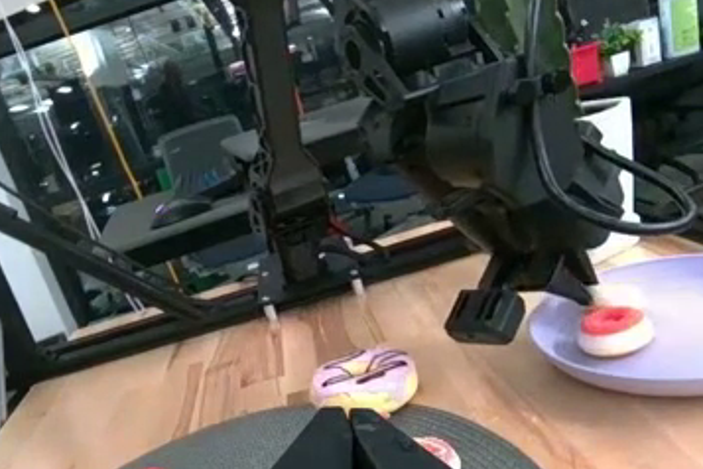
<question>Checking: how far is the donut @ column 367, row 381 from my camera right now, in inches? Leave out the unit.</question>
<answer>18.6</answer>
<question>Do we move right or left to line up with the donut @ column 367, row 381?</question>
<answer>right</answer>
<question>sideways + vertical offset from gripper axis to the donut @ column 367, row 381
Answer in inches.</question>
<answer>1.7 right, then 5.9 down</answer>
